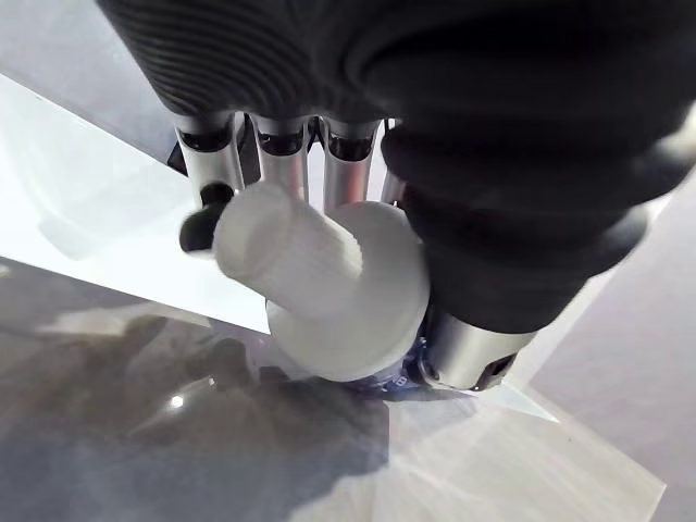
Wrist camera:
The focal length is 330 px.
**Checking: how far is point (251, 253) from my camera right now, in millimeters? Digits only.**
82

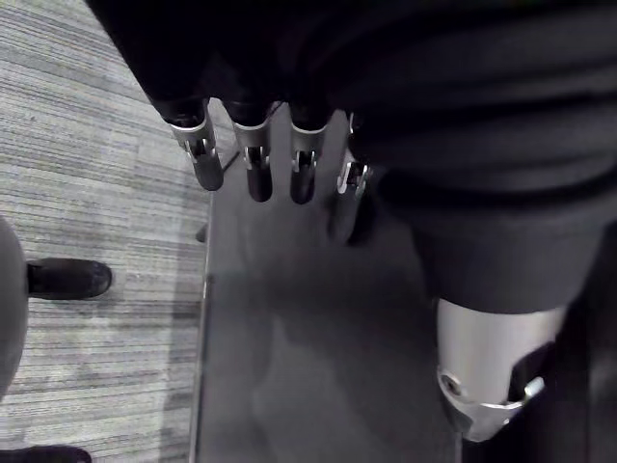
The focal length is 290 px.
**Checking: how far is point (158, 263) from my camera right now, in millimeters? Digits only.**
552

